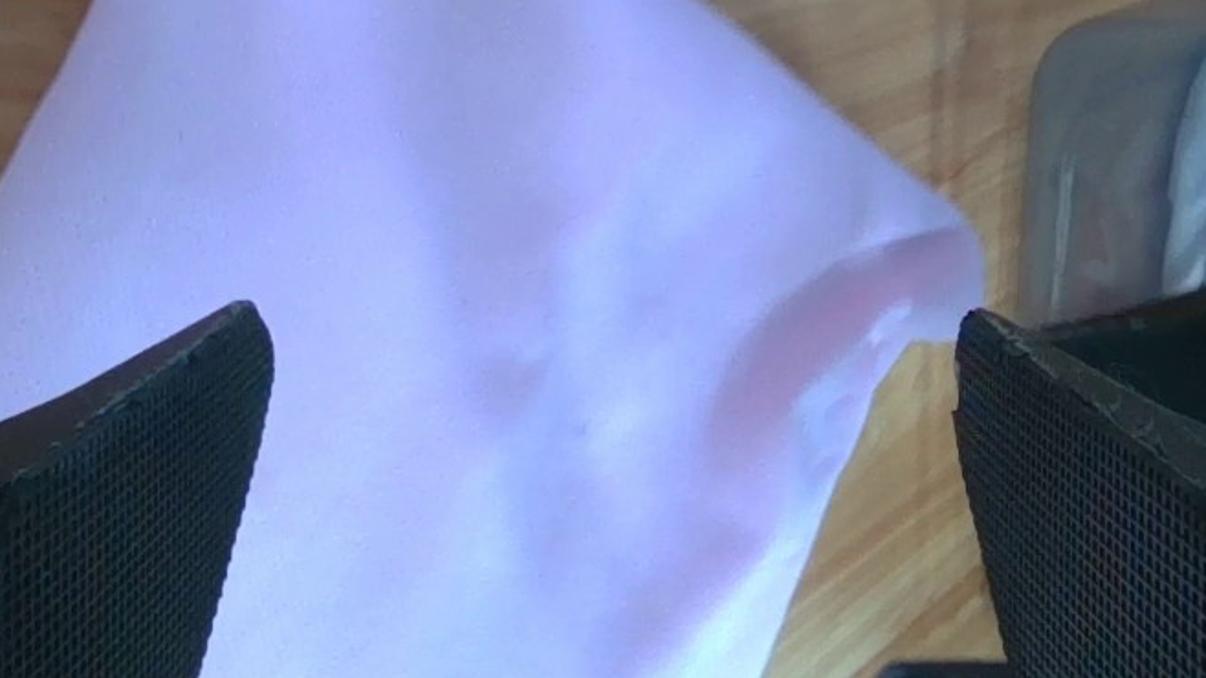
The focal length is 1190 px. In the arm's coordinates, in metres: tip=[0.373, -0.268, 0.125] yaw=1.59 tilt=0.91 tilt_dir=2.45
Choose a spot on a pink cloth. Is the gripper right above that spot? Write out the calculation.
Pink cloth: at (405, 121)
Where the gripper would land: (268, 191)
Offset right in the image ~ 0.028 m
Offset up in the image ~ 0.010 m
Image right, in the arm's axes = (cos(yaw), sin(yaw)) = (cos(1.59), sin(1.59)) = (-0.019, 1.000)
Image up, in the arm's axes = (-sin(yaw), cos(yaw)) = (-1.000, -0.019)
Move = offset right * image right + offset up * image up = 0.028 * (-0.019, 1.000) + 0.010 * (-1.000, -0.019) = (-0.011, 0.028) m
Target = tip + move = (0.373, -0.268) + (-0.011, 0.028) = (0.362, -0.240) m
Length of the move = sqrt((-0.011)**2 + 0.028**2) = 0.030 m
Lined up (within 0.02 m)? 0.030 >= 0.02, so no
